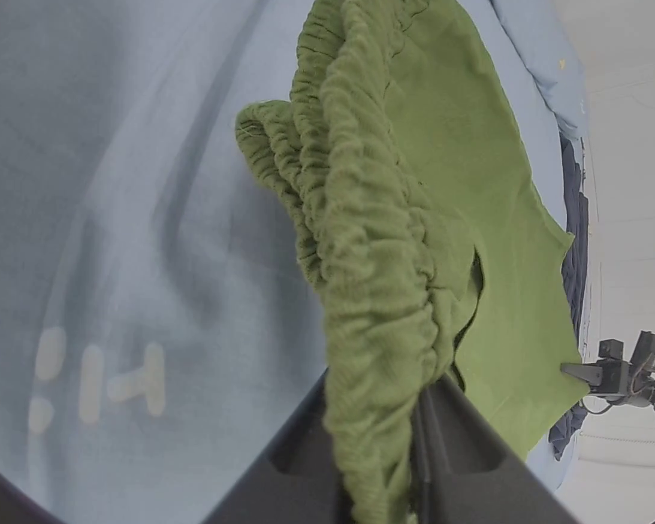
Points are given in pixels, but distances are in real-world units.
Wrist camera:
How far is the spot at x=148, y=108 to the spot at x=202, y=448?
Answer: Approx. 0.125 meters
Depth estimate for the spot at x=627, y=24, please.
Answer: Approx. 0.674 meters
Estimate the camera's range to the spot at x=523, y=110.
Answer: Approx. 0.377 meters
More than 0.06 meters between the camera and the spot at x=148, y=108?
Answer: Yes
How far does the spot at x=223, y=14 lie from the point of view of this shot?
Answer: Approx. 0.106 meters
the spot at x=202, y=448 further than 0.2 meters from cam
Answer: No
